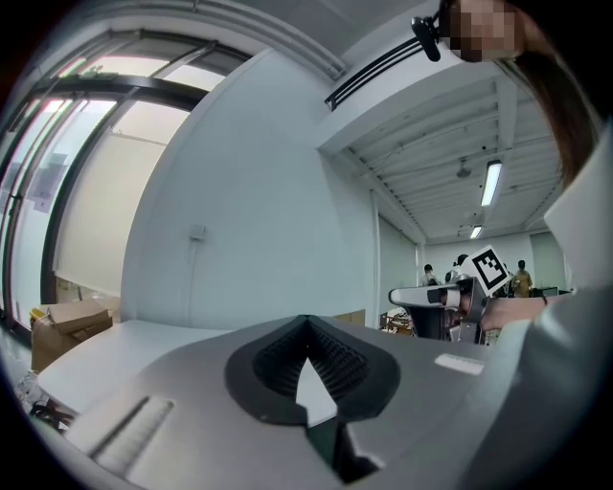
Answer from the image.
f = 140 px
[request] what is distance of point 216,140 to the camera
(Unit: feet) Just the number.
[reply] 2.6
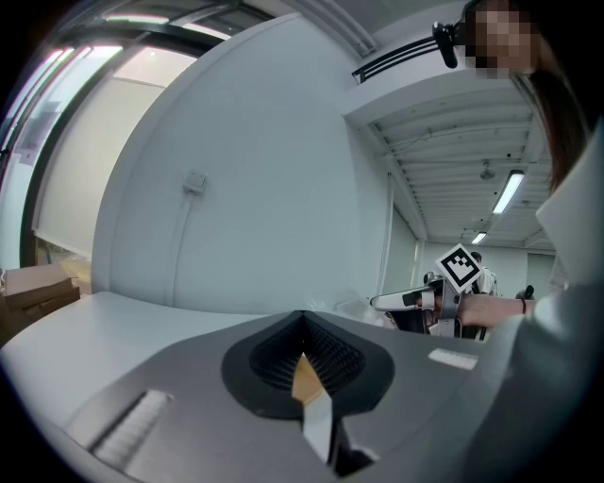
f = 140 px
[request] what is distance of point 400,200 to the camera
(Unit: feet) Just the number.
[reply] 7.9
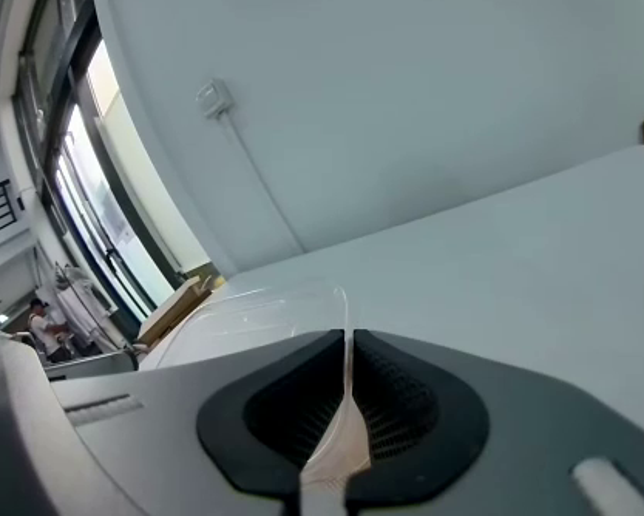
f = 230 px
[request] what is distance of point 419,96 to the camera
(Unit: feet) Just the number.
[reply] 1.3
